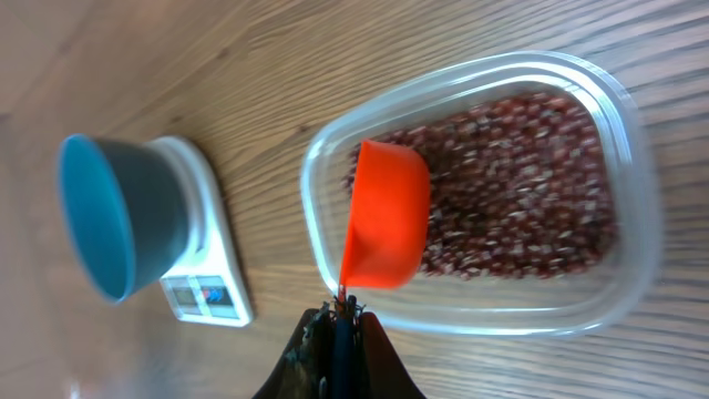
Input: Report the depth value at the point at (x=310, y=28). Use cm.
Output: 27.8 cm
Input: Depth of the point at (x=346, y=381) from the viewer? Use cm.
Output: 7.2 cm
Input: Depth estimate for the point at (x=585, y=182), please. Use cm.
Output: 15.5 cm
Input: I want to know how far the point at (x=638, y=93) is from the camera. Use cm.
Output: 17.0 cm
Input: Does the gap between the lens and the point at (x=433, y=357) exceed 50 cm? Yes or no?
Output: no
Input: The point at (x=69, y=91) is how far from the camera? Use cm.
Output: 60.1 cm
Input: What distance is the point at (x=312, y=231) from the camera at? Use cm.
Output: 21.1 cm
